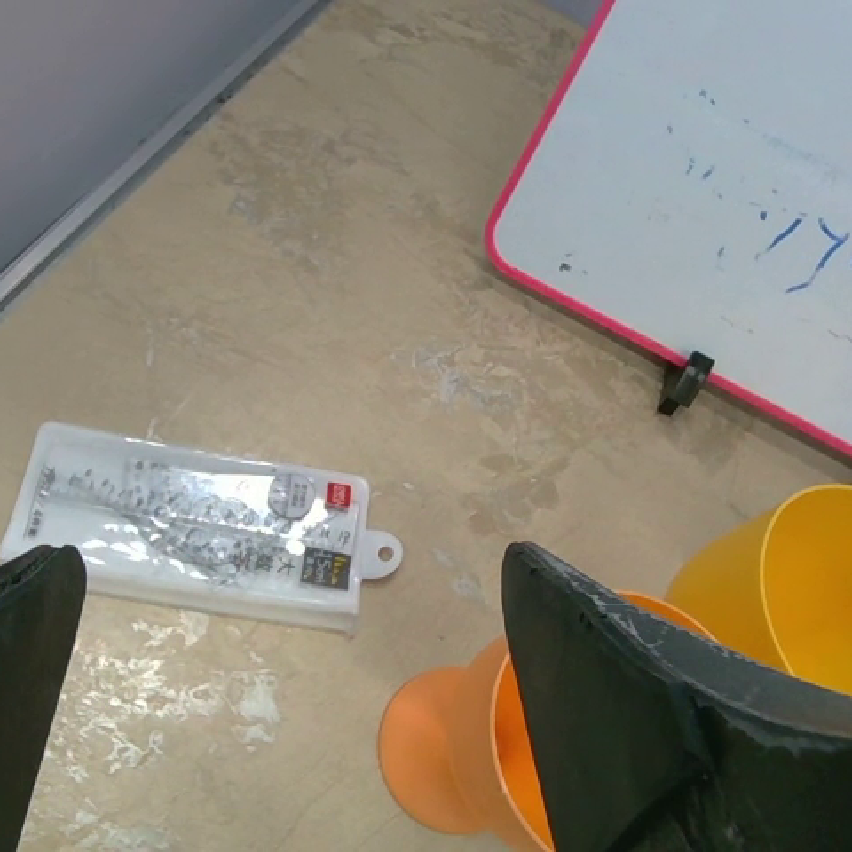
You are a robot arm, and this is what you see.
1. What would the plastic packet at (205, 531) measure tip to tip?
19.2 centimetres
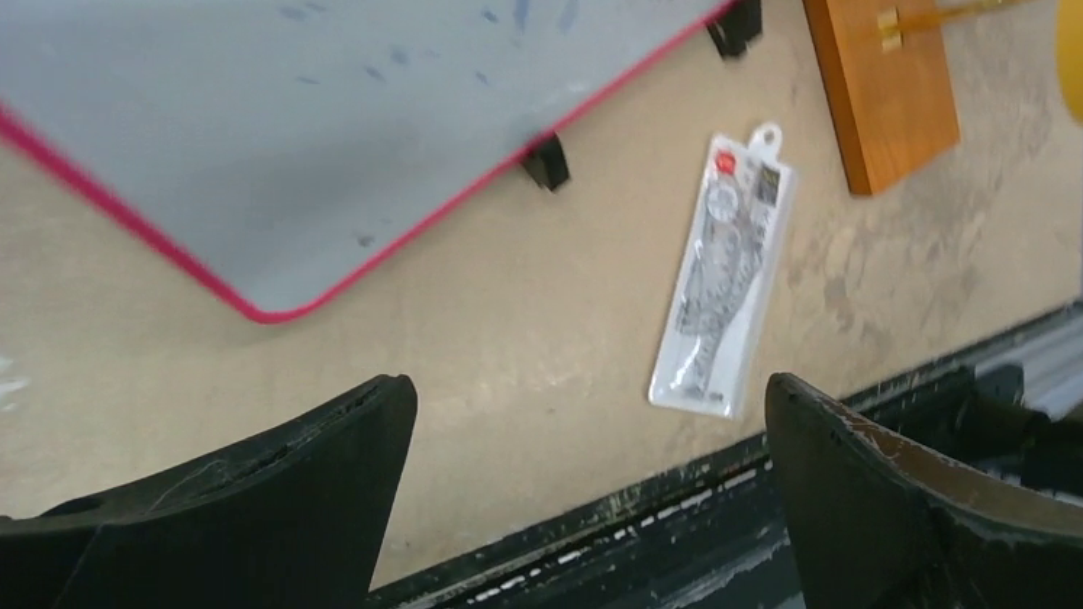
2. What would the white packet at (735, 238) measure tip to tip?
19.5 centimetres
